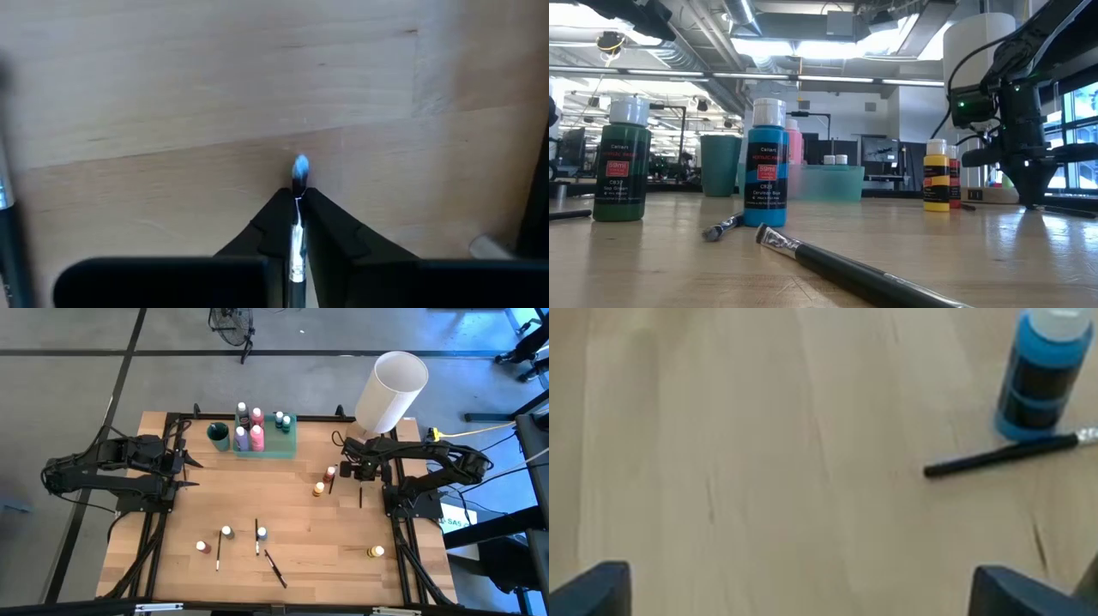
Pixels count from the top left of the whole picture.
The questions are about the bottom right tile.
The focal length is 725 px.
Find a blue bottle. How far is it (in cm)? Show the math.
Pixel: (1045, 351)
Opposite edges: (1013, 343), (1080, 366)
Apparent size = √((1080 - 1013)² + (366 - 343)²) = 71 px
Physical size ≈ 3.3 cm
Depth = focal length × physical size / apparent size = 725 × 3.3 / 71 = 33.7 cm
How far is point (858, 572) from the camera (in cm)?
36.8
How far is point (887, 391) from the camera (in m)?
0.427
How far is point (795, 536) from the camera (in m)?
0.383
